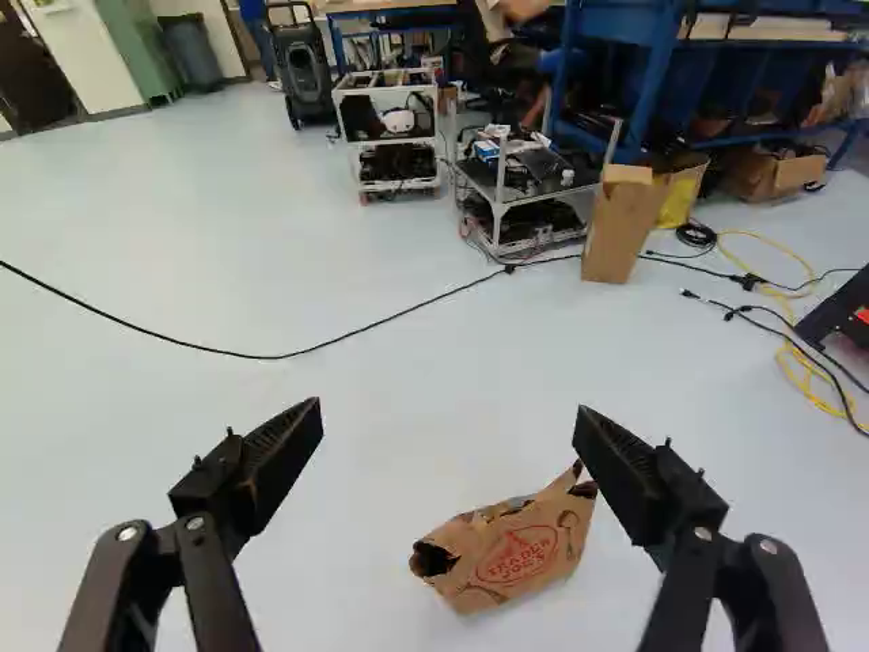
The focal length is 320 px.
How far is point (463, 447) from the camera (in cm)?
98.9
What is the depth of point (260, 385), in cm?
116.5
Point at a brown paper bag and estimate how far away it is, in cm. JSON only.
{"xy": [496, 553], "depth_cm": 61.7}
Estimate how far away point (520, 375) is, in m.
1.16
